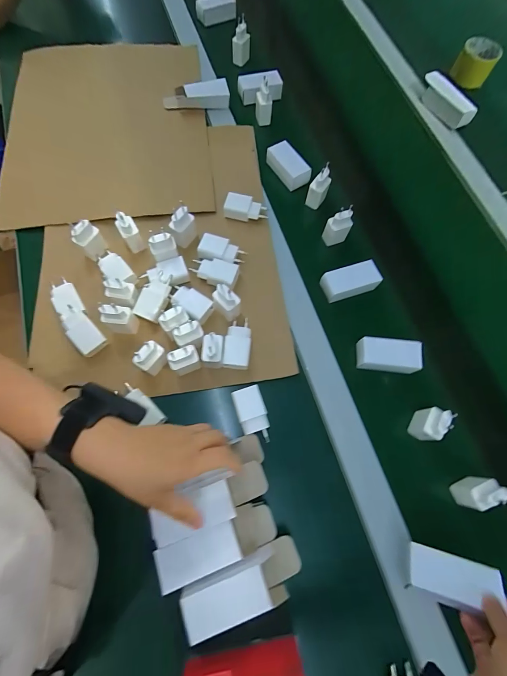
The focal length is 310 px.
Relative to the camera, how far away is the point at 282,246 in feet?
1.825

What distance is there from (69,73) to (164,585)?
3.137 feet

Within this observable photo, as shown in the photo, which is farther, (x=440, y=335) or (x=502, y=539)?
(x=440, y=335)

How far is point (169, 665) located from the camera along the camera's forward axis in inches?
14.89

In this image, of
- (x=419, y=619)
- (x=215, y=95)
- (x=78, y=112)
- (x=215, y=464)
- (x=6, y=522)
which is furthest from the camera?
(x=78, y=112)

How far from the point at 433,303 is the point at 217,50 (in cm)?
89.1

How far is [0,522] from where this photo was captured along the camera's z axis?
0.194m

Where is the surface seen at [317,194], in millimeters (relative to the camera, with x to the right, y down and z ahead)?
(117, -264, 566)

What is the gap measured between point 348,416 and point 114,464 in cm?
33.1

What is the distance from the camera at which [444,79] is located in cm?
63.6

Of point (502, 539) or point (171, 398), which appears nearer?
point (171, 398)

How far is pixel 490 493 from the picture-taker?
0.389 metres

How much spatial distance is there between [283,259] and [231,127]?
321mm

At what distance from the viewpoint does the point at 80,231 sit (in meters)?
0.473

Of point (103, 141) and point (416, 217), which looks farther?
point (416, 217)

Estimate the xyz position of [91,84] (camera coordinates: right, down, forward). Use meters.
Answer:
(-0.354, -0.555, 0.672)

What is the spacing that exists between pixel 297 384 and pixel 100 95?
753 millimetres

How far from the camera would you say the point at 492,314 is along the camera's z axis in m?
0.711

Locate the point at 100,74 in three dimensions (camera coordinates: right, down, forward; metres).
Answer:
(-0.339, -0.582, 0.678)

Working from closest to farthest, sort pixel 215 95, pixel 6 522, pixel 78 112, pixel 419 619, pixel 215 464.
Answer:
pixel 6 522
pixel 215 464
pixel 419 619
pixel 215 95
pixel 78 112

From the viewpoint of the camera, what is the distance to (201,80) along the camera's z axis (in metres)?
0.623

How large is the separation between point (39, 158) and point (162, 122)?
29.8 centimetres

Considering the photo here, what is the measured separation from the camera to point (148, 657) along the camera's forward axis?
38.5 centimetres
